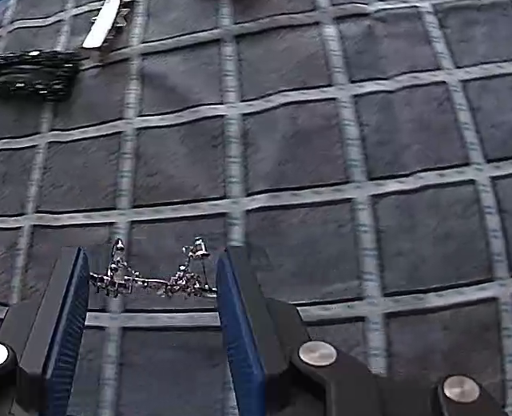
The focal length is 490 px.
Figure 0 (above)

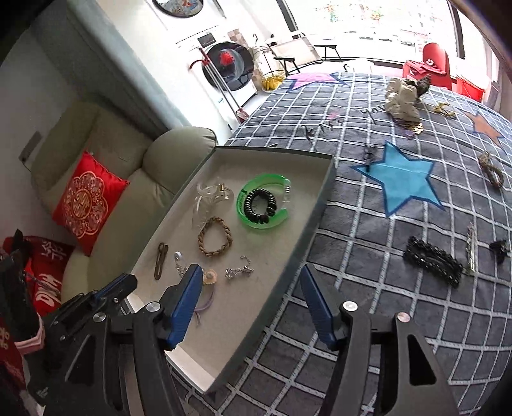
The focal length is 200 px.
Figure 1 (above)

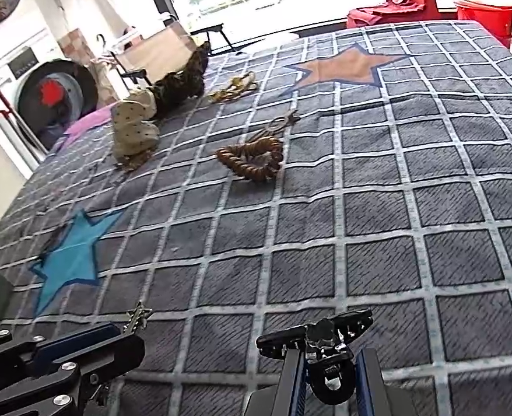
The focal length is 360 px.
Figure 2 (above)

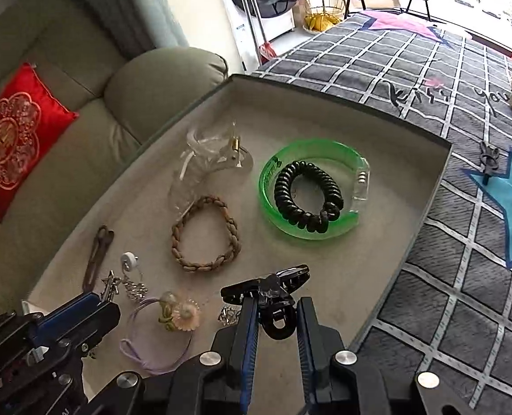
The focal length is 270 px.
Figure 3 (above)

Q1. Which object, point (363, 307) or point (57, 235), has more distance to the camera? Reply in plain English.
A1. The more distant is point (57, 235).

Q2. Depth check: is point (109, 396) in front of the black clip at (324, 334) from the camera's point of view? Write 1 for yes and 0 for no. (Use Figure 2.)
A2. 0

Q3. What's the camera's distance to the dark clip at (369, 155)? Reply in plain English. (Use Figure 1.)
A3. I'd say 23 cm.

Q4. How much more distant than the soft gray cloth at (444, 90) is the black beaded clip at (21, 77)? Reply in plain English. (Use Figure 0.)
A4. Something like 5 cm.

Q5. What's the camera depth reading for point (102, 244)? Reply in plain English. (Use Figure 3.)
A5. Estimated at 21 cm.

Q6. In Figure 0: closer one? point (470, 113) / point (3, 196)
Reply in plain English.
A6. The closer one is point (470, 113).

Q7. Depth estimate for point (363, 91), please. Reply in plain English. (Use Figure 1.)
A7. 32 cm, roughly.

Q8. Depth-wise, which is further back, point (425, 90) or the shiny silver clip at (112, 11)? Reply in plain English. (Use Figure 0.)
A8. It's the shiny silver clip at (112, 11).

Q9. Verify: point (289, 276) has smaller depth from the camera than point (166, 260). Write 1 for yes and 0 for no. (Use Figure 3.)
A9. 1

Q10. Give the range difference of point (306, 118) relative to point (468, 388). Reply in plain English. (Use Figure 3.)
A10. By about 13 cm.

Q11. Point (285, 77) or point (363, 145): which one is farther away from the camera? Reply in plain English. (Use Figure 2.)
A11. It would be point (285, 77).

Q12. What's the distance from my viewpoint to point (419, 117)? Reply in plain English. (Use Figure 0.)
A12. Close to 17 cm.

